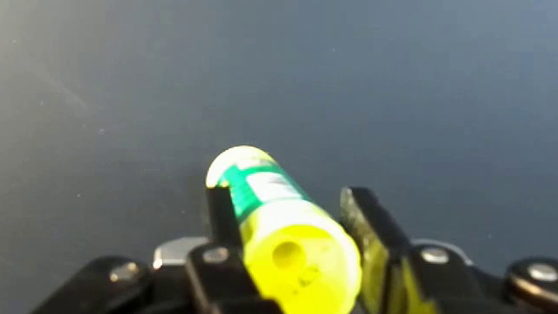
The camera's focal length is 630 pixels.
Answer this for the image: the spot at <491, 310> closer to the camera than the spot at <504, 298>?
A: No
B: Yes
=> B: Yes
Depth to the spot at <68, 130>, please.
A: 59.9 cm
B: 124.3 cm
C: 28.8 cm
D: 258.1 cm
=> C: 28.8 cm
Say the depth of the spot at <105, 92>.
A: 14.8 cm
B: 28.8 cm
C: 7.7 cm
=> B: 28.8 cm
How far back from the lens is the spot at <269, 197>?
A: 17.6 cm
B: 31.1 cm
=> A: 17.6 cm
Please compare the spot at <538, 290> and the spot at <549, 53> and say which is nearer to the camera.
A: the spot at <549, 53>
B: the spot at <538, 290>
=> B: the spot at <538, 290>
